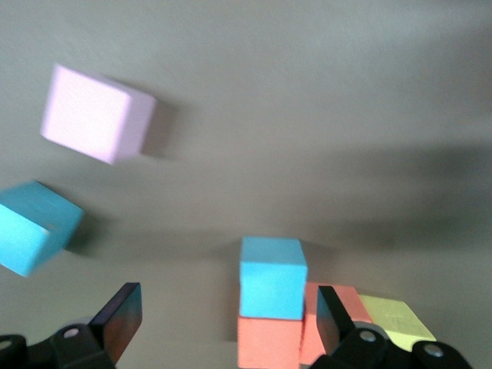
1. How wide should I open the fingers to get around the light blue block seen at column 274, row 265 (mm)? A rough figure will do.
61 millimeters.
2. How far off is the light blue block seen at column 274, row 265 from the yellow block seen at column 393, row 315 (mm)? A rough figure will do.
149 millimeters.
